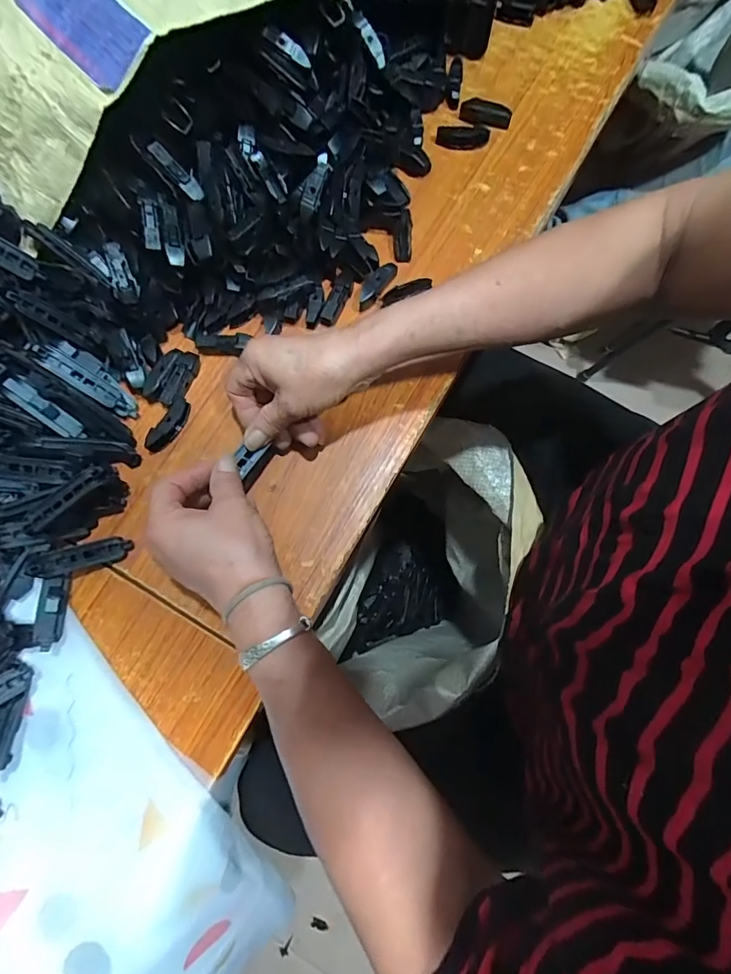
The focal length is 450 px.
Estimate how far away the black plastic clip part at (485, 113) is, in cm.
46.6
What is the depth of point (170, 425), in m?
0.38
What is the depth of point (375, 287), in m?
0.41
